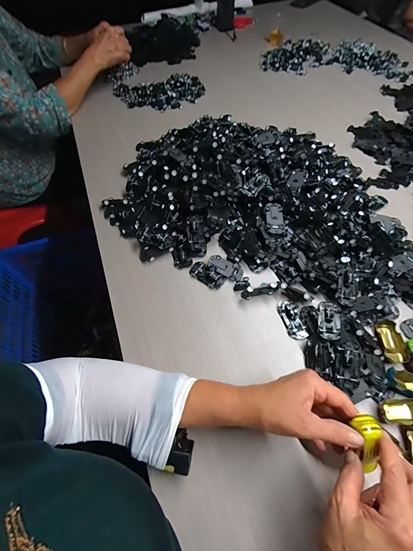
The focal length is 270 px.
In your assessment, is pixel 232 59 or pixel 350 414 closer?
pixel 350 414

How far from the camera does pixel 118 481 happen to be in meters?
0.236

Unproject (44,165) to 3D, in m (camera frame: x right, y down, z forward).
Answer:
(-0.617, -0.419, 1.018)

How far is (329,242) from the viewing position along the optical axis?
0.444 metres

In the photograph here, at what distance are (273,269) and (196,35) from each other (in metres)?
1.058

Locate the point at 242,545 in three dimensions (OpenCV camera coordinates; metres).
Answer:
(0.040, 0.296, 0.294)

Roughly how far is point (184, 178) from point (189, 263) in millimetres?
154

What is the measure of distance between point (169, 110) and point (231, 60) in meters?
0.378

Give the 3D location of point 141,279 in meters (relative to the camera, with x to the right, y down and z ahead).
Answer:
(-0.117, 0.007, 0.483)

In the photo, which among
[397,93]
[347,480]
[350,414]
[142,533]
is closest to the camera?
[142,533]

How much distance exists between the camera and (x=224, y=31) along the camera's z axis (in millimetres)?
1067

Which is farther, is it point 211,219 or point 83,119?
point 83,119

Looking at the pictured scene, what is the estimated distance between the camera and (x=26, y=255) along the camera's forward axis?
1.057 metres

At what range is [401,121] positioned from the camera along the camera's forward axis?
0.699m

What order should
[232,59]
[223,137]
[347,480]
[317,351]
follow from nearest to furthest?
[347,480] → [317,351] → [223,137] → [232,59]

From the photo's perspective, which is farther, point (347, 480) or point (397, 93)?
point (397, 93)

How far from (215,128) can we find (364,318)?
464 mm

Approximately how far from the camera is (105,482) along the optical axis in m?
0.227

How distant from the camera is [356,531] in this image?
229mm

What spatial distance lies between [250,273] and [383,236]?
23.7 cm

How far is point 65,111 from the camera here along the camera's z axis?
0.806 m

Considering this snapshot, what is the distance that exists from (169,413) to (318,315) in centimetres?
25.9

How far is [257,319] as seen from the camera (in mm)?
433
